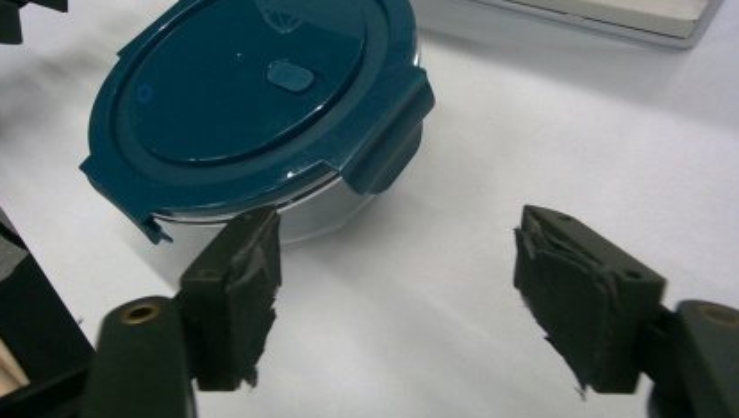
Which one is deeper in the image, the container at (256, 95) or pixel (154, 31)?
pixel (154, 31)
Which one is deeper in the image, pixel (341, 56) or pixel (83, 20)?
pixel (83, 20)
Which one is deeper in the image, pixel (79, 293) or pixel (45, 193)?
pixel (45, 193)
